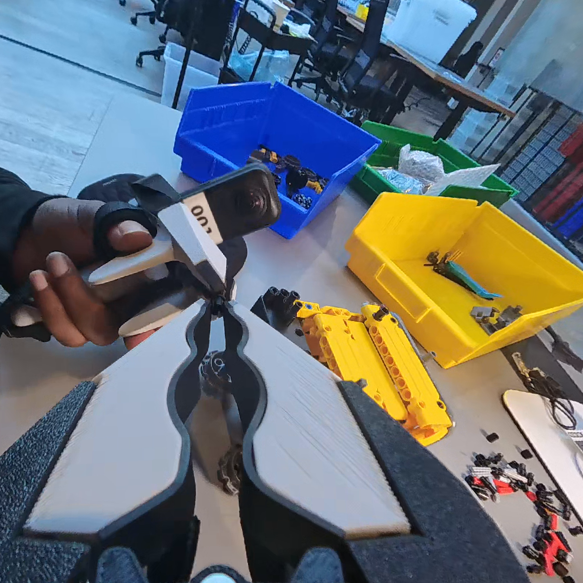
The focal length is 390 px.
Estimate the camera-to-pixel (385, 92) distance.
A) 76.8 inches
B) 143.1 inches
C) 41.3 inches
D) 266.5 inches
B
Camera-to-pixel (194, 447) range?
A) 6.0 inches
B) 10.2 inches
B
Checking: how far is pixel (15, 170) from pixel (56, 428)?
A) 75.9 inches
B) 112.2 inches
A
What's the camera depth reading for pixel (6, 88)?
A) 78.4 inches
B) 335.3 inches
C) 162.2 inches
A
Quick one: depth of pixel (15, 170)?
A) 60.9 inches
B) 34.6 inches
A
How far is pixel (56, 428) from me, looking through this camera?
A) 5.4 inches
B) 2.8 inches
B
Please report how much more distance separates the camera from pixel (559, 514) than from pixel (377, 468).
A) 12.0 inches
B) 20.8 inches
A
